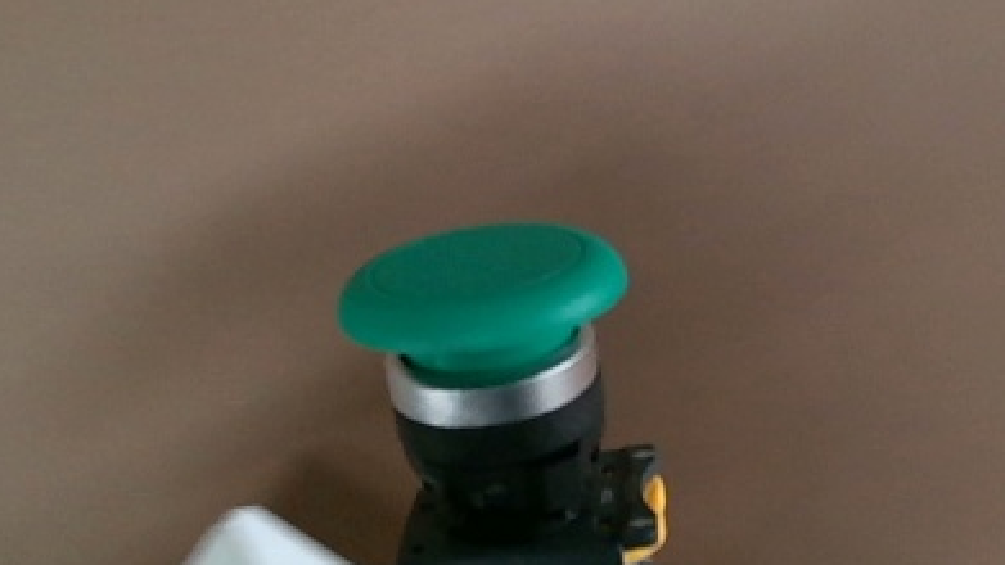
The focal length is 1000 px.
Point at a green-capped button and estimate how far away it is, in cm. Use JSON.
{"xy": [484, 304], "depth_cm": 12.9}
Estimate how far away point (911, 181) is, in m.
0.351
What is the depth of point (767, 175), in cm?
35.1
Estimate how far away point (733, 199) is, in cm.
35.3
